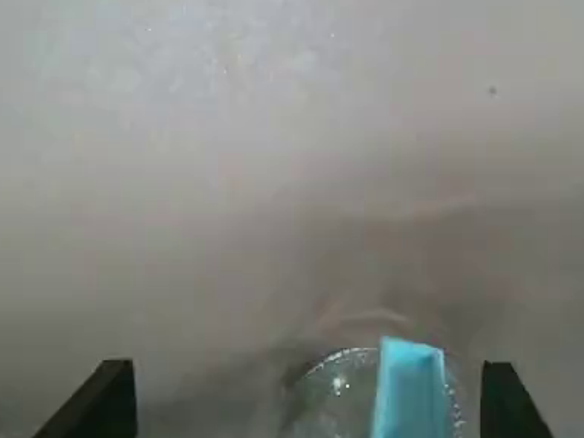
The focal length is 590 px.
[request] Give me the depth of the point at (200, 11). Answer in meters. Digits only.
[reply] 0.244
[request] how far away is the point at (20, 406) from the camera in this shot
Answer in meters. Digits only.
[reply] 0.291
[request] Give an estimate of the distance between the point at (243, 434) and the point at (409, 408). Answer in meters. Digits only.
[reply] 0.131
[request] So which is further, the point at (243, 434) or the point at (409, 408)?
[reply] point at (243, 434)
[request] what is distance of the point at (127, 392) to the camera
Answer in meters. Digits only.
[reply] 0.145
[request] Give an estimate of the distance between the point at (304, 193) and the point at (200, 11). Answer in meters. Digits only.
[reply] 0.087
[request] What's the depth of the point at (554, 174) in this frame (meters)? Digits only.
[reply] 0.228
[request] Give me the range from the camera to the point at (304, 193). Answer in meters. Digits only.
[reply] 0.249
